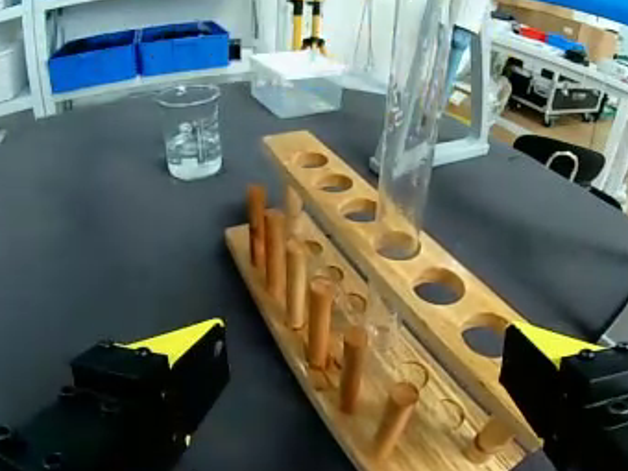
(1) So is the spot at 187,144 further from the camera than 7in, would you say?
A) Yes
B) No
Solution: A) Yes
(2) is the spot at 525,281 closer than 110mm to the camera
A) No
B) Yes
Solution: A) No
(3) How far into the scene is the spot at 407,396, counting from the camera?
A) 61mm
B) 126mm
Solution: B) 126mm
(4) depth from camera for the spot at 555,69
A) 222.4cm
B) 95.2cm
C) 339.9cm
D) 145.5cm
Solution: D) 145.5cm
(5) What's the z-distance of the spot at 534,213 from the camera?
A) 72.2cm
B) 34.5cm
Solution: B) 34.5cm
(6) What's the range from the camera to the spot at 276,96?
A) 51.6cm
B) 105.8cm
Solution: A) 51.6cm
